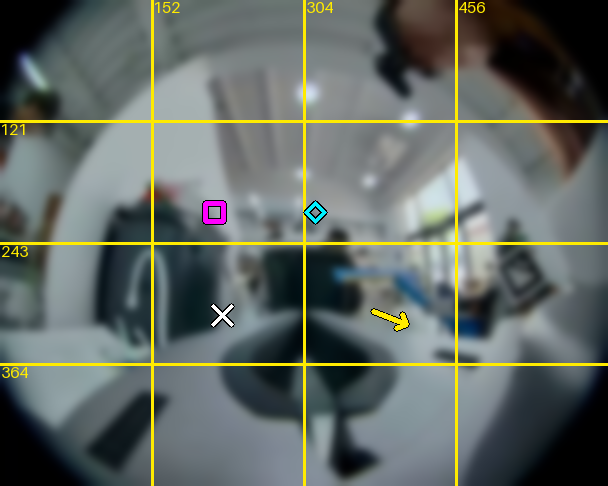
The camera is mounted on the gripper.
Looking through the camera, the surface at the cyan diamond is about 6.95 meters away.
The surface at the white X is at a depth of 0.76 meters.
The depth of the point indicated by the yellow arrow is 2.37 meters.
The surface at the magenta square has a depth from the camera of 2.54 meters.
